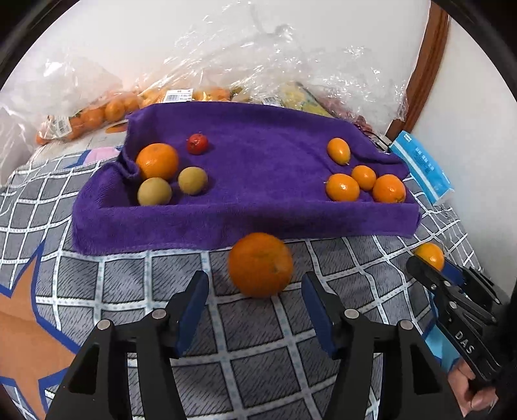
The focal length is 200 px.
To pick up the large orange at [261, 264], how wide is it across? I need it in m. Just about 0.040 meters.
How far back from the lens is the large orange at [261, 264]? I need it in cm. Roughly 11.1 centimeters from the viewpoint.
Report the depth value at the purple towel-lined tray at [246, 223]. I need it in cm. I'd say 13.2 centimeters.
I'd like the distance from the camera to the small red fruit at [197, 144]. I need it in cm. It's roughly 19.5 centimeters from the lens.
